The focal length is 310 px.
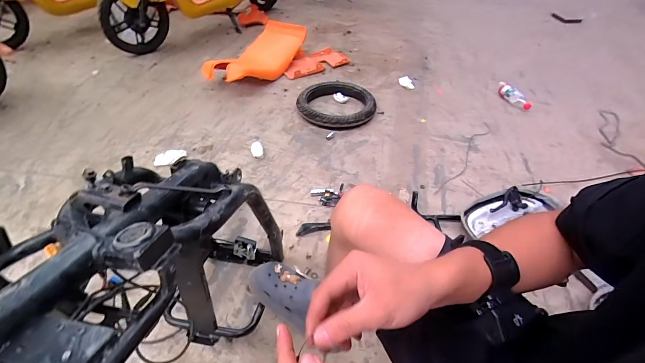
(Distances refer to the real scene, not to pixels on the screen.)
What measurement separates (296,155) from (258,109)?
371 mm

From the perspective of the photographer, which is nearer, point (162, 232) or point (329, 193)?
point (162, 232)

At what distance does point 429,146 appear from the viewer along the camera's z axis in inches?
50.56

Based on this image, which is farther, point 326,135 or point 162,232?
point 326,135

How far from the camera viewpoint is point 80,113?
52.65 inches

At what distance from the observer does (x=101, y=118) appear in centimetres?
132.7

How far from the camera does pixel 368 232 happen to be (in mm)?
404

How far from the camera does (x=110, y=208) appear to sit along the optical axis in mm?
380

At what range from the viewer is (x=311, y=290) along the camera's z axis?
2.334 ft

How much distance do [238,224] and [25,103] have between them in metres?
1.245

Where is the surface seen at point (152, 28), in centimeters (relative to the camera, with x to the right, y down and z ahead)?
(-96.8, -87.1, 176.7)

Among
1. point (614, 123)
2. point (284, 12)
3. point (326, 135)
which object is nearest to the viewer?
point (326, 135)

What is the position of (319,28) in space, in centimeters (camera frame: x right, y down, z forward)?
(-2.6, -117.4, 237.4)

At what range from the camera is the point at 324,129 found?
1.318 meters

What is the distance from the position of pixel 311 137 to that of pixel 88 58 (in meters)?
1.420

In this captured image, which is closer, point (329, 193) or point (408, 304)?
point (408, 304)

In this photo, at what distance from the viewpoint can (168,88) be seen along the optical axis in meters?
1.549

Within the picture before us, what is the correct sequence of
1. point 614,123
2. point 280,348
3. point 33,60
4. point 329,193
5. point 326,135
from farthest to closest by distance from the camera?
1. point 33,60
2. point 614,123
3. point 326,135
4. point 329,193
5. point 280,348

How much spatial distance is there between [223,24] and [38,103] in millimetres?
1135

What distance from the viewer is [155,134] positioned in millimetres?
1289

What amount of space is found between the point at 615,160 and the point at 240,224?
4.888ft

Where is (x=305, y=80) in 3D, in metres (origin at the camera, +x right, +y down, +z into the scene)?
(-0.094, -0.542, 1.667)

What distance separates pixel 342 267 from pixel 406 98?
144.5cm
